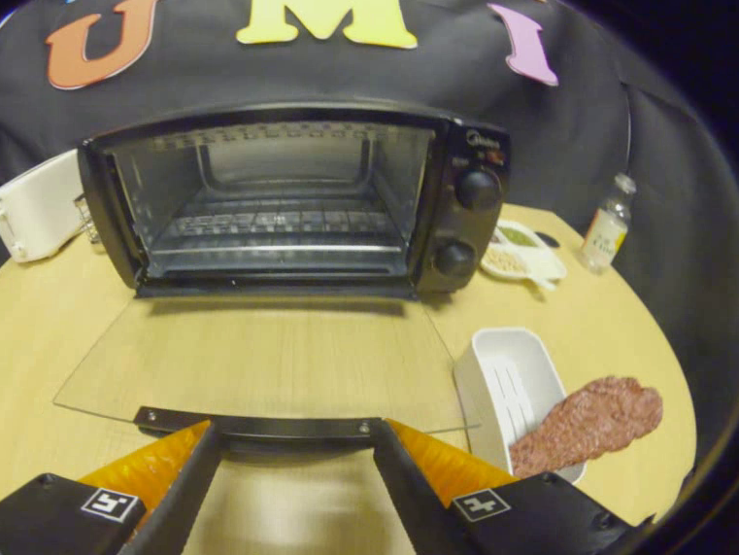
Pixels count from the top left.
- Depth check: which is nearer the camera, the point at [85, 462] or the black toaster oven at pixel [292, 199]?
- The point at [85, 462], it seems.
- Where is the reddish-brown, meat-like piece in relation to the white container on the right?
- It is partly in the white container and sticks out over its edge.
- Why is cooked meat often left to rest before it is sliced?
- To help it keep its juices
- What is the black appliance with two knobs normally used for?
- Baking or toasting food
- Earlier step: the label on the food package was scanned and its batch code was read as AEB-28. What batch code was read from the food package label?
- AEB-28
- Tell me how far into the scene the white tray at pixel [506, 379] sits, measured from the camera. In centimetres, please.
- Approximately 23.3 cm.
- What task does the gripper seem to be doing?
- It seems to be opening or closing the glass door of the appliance.
